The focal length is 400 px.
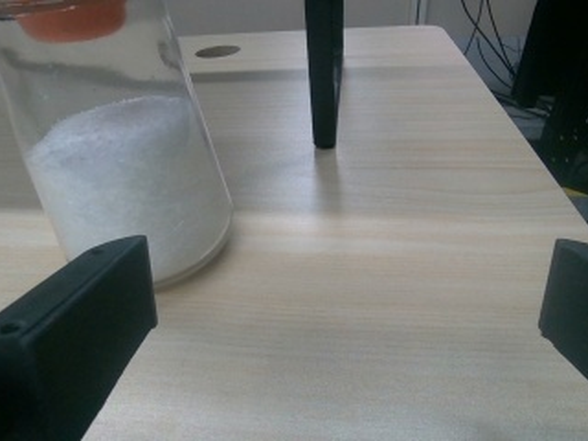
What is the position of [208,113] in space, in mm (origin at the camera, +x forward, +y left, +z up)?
(244, 52, 65)

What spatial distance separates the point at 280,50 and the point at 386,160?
0.692 feet

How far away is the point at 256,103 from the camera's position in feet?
0.824

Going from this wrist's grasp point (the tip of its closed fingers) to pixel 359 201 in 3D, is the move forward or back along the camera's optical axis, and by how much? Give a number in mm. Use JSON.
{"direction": "forward", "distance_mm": 46}

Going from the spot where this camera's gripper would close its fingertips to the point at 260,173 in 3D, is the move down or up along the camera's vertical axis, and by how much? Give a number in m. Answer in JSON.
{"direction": "up", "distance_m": 0.028}

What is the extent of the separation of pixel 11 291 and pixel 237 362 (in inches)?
3.31

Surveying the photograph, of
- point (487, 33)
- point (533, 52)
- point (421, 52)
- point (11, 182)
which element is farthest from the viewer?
point (487, 33)

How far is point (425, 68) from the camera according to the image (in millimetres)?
280

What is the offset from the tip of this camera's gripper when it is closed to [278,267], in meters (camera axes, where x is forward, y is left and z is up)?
(0.020, 0.018, -0.009)

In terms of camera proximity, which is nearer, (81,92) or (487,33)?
(81,92)

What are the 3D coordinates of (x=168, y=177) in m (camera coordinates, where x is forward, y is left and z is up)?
(0.107, 0.033, 0.011)

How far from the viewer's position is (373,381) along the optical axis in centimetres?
9.7

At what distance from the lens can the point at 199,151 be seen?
117 millimetres

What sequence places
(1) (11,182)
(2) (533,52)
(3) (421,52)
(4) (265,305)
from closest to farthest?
(4) (265,305)
(1) (11,182)
(3) (421,52)
(2) (533,52)

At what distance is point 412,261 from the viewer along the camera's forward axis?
0.424ft

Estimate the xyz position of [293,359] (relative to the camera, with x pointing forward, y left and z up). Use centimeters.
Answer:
(10.4, 0.0, -3.6)

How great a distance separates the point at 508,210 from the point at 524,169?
0.109 feet

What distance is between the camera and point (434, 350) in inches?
4.04

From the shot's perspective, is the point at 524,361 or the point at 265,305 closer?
the point at 524,361

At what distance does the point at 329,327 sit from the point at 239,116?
161 mm

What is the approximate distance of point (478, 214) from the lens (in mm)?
146

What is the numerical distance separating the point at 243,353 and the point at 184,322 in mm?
22

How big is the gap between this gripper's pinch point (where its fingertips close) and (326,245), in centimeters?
2.7

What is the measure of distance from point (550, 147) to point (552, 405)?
3.997ft

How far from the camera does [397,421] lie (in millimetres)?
89

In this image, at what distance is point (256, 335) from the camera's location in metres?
0.111

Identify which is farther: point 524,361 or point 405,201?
point 405,201
